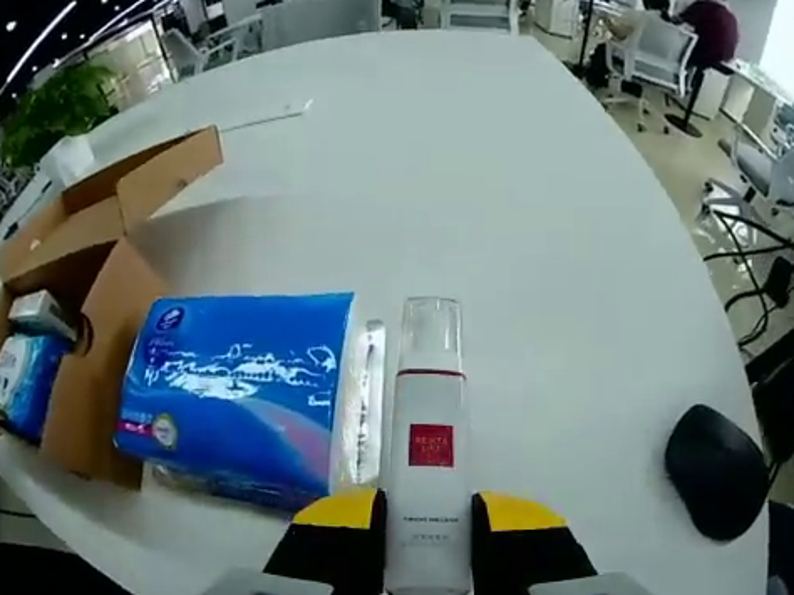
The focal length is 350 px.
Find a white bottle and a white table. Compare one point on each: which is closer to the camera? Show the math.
White bottle: at (429, 446), depth ≈ 10.7 cm
White table: at (489, 195), depth ≈ 29.3 cm
Comparison: 10.7 < 29.3
Closer: white bottle
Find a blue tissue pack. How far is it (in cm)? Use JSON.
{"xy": [242, 393], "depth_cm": 14.2}
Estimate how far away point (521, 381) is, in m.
0.207
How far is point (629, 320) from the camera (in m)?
0.223
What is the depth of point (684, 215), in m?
1.400
